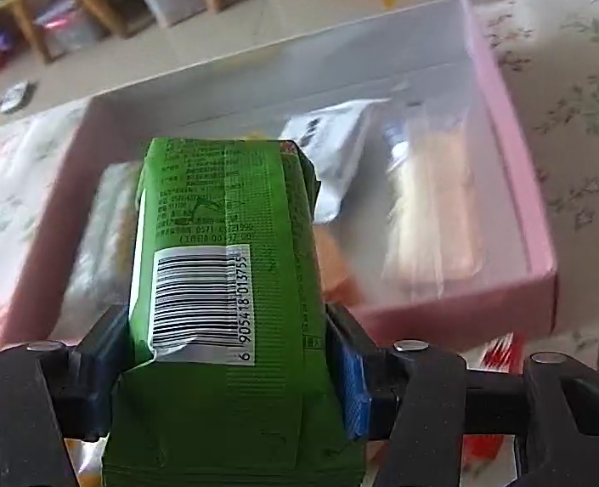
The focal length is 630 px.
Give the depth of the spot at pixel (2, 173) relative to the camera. Around 0.462 metres.
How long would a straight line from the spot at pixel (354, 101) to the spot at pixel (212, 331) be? 0.255 metres
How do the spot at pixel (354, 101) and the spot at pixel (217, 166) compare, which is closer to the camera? The spot at pixel (217, 166), it seems.
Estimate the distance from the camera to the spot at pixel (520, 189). It's roughly 0.278 metres from the lens.
